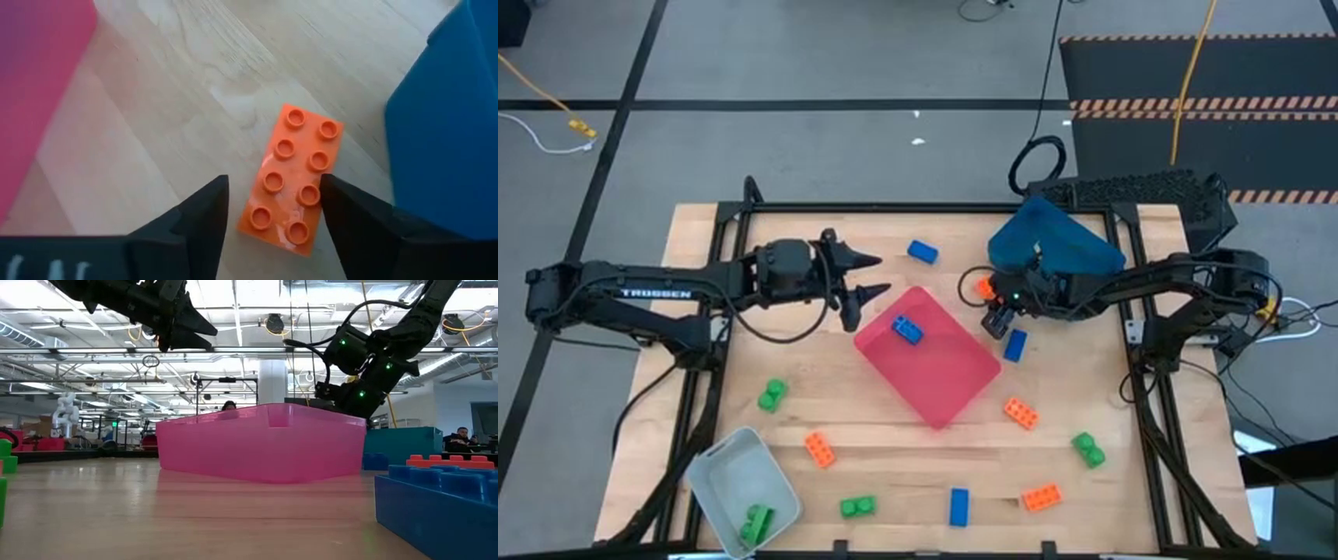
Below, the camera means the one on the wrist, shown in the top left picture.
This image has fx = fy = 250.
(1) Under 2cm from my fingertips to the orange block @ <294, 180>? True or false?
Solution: true
